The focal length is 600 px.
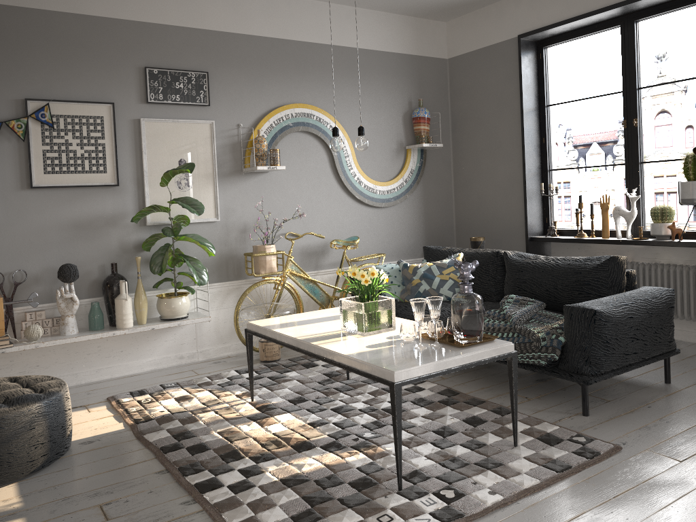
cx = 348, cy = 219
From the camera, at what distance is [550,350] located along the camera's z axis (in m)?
3.27

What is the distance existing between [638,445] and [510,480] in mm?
756

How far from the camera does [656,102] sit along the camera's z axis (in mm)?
35650

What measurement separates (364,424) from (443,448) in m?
0.50

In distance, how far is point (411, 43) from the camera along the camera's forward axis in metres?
5.97

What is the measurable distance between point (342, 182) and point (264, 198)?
788 millimetres

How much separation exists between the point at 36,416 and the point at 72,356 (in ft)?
5.06

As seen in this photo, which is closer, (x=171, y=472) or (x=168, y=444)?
(x=171, y=472)

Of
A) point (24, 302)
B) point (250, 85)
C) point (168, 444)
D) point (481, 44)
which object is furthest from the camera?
point (481, 44)

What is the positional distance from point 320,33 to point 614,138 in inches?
1457

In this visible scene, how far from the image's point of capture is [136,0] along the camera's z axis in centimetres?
449

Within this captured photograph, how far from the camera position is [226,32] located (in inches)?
192

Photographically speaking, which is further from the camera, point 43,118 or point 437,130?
point 437,130

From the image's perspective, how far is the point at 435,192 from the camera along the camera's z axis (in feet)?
20.2

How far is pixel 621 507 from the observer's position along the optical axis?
2.27 metres

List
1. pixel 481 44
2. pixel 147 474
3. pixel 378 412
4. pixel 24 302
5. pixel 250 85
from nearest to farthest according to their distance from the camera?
pixel 147 474
pixel 378 412
pixel 24 302
pixel 250 85
pixel 481 44

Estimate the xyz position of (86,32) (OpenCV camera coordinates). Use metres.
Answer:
(-1.87, -1.34, 4.30)

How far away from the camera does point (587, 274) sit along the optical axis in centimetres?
374

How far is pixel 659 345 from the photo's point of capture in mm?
3458

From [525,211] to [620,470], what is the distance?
3.15 m

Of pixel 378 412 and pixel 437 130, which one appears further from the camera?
pixel 437 130

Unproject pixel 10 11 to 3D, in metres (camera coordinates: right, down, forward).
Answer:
(-2.27, -1.40, 4.04)

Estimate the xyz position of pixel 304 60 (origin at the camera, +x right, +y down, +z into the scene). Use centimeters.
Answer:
(-38, -140, 529)
